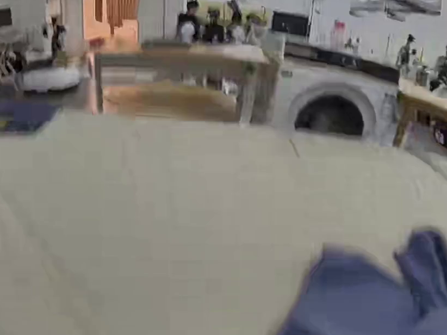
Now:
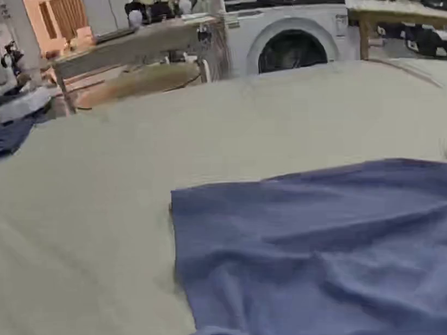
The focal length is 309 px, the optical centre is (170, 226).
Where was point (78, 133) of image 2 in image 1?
[103, 137]
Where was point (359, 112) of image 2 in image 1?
[389, 201]
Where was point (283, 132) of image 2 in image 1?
[315, 201]
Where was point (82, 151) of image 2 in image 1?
[107, 154]
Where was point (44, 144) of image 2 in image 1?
[66, 136]
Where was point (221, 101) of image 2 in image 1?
[258, 147]
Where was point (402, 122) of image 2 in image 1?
[427, 223]
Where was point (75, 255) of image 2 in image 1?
[80, 272]
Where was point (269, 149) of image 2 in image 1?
[300, 216]
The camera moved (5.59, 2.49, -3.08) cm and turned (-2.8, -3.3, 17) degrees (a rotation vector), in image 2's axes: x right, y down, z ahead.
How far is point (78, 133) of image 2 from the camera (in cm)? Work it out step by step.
Same point in image 1: (103, 137)
Lens distortion: too large to triangulate
Estimated depth ≈ 74.0 cm
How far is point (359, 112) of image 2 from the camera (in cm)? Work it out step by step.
Same point in image 1: (389, 201)
Lens distortion: too large to triangulate
Estimated depth ≈ 54.0 cm
